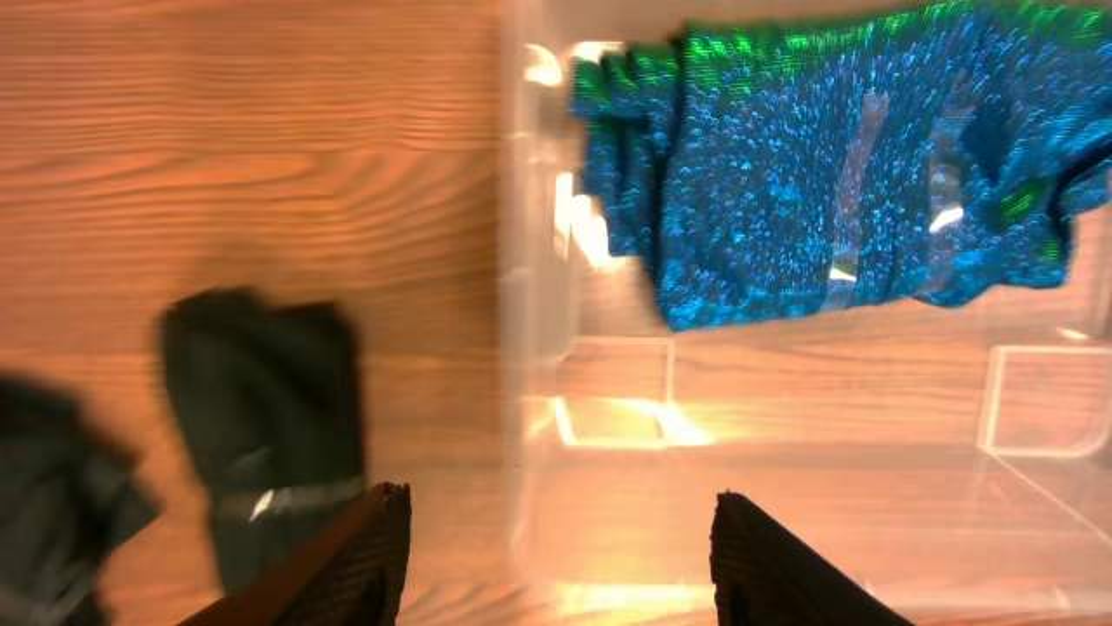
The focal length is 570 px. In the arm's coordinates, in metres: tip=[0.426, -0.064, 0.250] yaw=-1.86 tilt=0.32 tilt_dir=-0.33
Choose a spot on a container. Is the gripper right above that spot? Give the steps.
Container: at (900, 419)
Where the gripper would land: (552, 312)
Gap right in the image ≈ 0.226 m
Gap up in the image ≈ -0.067 m
Image right, in the arm's axes = (cos(yaw), sin(yaw)) = (cos(-1.86), sin(-1.86)) = (-0.285, -0.958)
Image up, in the arm's axes = (-sin(yaw), cos(yaw)) = (0.958, -0.285)
Move = gap right × image right + gap up × image up = 0.226 × (-0.285, -0.958) + (-0.067) × (0.958, -0.285) = (-0.129, -0.197) m
Goal = tip + move = (0.426, -0.064) + (-0.129, -0.197) = (0.297, -0.261) m
Distance to move = √((-0.129)² + (-0.197)²) = 0.235 m
Lined up (within 0.02 m)? 0.235 ≥ 0.02, so no
